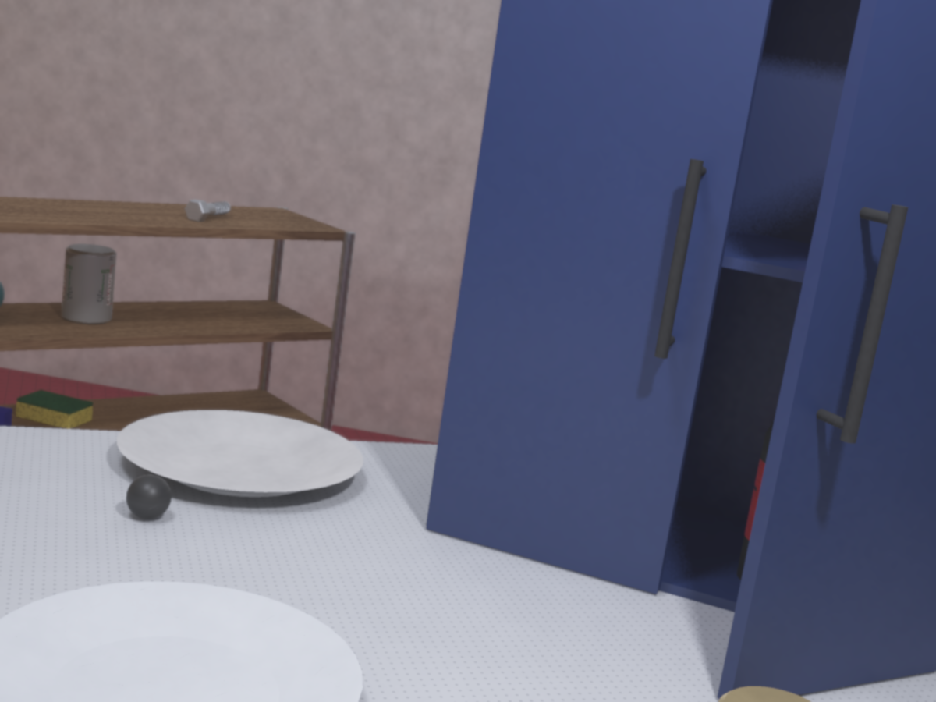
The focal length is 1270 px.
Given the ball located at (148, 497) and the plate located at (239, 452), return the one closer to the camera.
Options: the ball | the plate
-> the ball
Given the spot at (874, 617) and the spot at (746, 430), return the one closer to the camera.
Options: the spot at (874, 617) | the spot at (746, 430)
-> the spot at (874, 617)
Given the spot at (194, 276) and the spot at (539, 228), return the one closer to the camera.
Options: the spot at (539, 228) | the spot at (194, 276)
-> the spot at (539, 228)
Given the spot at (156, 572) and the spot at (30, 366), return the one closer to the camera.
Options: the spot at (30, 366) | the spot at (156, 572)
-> the spot at (156, 572)
